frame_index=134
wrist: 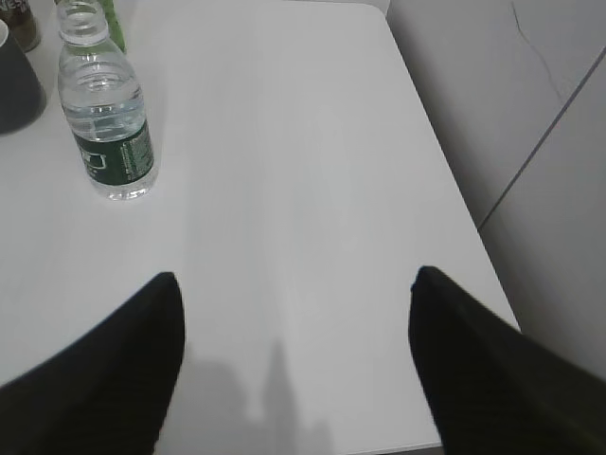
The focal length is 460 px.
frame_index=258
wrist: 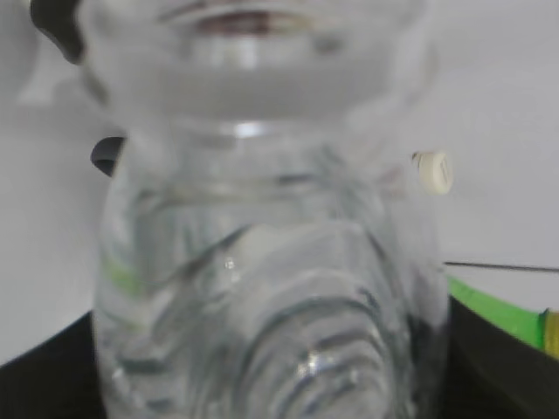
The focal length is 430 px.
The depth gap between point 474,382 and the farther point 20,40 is 188 millimetres.
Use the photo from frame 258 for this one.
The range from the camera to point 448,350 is 73 millimetres.
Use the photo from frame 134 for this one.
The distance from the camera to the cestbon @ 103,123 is 346 millimetres.
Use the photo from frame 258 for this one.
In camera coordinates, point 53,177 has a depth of 260 millimetres.
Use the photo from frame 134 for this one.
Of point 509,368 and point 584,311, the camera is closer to point 509,368.
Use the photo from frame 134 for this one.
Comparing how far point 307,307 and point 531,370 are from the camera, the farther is point 307,307.
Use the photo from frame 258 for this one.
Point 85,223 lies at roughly 271 millimetres from the camera.
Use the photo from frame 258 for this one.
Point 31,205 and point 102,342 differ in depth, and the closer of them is point 102,342.
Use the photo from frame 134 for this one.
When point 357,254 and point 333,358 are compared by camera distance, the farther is point 357,254.
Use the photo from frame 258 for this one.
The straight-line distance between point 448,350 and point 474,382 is 9 millimetres.
